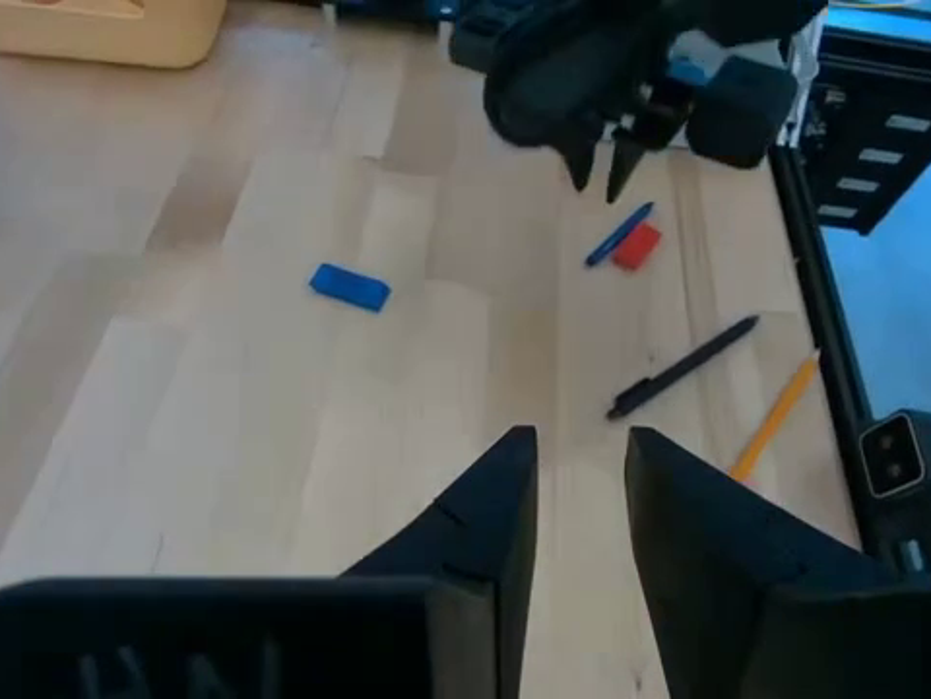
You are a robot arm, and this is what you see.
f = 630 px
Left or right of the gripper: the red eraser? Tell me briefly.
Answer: The answer is right.
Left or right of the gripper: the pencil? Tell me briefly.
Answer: The answer is right.
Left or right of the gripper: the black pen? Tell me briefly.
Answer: The answer is right.
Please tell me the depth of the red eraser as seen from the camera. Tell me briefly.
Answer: Estimated at 47.9 cm.
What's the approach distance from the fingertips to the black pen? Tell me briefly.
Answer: Looks like 28.2 cm.
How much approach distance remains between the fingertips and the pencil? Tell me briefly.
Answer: It's 30.7 cm.
